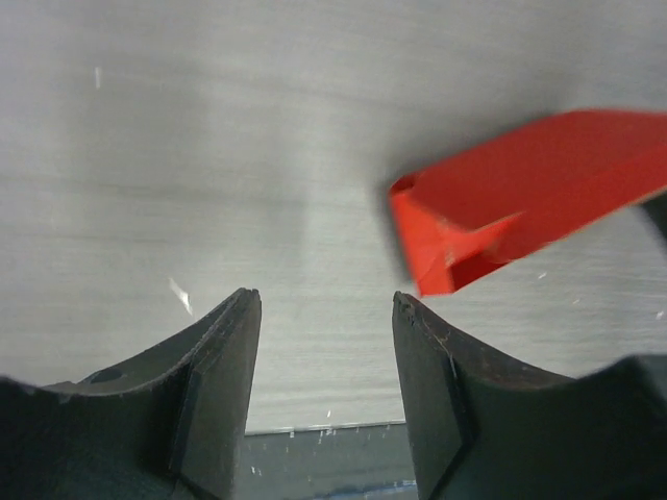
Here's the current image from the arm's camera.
### How far back from the surface at (x=201, y=432) is the paper box seen at (x=521, y=188) along the optical axis?
approximately 0.127 metres

### How far into the scene is the surface at (x=492, y=447), counting from the camera?
approximately 0.061 metres

### depth from camera for the surface at (x=148, y=207)
approximately 0.227 metres

### Is the distance from the camera to the surface at (x=293, y=354) greater than the distance to the surface at (x=110, y=324)? True or false?
true

### Who's farther from the camera here, the surface at (x=93, y=189) or the surface at (x=573, y=393)?
the surface at (x=93, y=189)

### Taking depth into account, what's the distance between the paper box seen at (x=521, y=188) and the surface at (x=573, y=393)?
approximately 0.188 metres

### Compute the norm of the vector from the surface at (x=492, y=447) to the surface at (x=110, y=324).
approximately 0.235 metres

